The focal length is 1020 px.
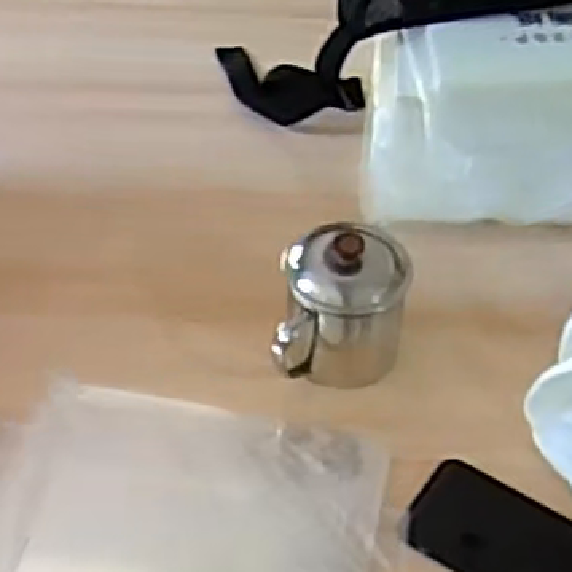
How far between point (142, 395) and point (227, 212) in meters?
0.23

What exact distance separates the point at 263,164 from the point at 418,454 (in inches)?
12.88

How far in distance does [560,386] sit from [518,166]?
20.1 centimetres

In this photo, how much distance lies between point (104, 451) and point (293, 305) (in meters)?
0.17

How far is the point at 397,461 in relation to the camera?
0.72m

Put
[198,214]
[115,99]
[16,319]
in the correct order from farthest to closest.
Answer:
[115,99] → [198,214] → [16,319]

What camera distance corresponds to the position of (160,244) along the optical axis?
0.90 m

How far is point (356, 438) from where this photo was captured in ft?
2.42

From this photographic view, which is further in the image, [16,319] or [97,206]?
[97,206]

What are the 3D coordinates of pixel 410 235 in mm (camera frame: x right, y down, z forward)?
(108, -44, 899)

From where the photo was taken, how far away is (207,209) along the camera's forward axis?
0.91 meters

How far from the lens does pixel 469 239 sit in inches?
35.31

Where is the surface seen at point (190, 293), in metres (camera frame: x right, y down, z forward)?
(-0.079, 0.007, 0.844)

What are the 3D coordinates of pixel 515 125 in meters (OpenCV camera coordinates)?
(0.183, -0.128, 0.835)

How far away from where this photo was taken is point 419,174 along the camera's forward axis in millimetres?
852

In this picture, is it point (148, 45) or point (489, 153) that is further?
point (148, 45)

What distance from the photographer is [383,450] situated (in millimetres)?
729

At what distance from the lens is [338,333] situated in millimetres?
741

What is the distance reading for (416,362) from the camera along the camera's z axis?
0.80 metres

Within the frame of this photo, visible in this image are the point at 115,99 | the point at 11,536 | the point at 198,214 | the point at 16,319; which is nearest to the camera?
the point at 11,536

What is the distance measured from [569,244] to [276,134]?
277 mm

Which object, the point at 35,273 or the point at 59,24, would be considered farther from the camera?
the point at 59,24

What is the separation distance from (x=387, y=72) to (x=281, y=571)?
459mm
